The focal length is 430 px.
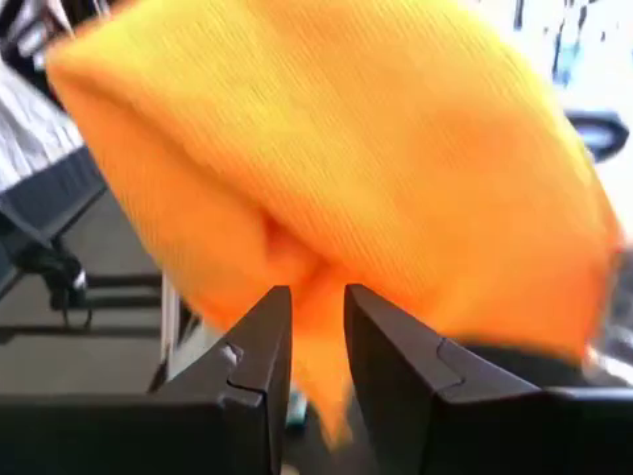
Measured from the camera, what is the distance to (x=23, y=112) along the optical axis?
2.588m

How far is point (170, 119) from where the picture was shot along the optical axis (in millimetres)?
119

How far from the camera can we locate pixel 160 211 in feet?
0.426

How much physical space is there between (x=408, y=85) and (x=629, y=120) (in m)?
3.491

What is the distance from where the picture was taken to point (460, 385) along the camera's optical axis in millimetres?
62

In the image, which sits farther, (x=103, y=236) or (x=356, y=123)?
(x=103, y=236)

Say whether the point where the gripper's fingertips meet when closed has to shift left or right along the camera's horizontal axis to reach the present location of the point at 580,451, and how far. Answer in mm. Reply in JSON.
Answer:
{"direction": "right", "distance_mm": 20}

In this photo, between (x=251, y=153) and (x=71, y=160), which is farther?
(x=71, y=160)

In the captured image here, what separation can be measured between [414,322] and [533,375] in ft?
1.774

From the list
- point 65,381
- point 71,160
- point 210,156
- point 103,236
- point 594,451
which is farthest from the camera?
point 71,160

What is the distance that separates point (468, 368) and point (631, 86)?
421.4 cm

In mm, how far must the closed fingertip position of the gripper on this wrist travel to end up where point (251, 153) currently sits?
49

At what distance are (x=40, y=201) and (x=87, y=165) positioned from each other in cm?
56.3

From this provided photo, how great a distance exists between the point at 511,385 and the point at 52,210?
3.396m

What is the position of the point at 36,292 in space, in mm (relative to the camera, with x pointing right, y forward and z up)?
(-1586, 2312, -310)

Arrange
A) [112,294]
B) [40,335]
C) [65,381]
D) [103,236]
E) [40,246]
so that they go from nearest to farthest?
[40,246]
[112,294]
[65,381]
[40,335]
[103,236]

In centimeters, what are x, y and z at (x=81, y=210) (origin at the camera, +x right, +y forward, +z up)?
(-179.1, 313.9, 20.6)

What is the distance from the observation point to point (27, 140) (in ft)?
8.642

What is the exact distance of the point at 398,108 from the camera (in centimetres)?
13.2

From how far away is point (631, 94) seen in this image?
3260 mm

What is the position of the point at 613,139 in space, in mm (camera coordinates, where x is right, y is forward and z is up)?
(1782, 2686, 591)

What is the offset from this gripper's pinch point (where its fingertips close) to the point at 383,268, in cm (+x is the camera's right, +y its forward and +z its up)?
(1.6, 1.8, 0.9)

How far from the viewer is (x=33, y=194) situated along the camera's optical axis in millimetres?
2709

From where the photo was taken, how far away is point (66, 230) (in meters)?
2.922

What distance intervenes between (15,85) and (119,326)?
1750 mm

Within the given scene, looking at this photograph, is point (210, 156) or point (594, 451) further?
point (210, 156)

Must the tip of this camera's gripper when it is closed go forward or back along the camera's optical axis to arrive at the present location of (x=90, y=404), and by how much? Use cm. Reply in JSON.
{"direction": "back", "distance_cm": 7.7}
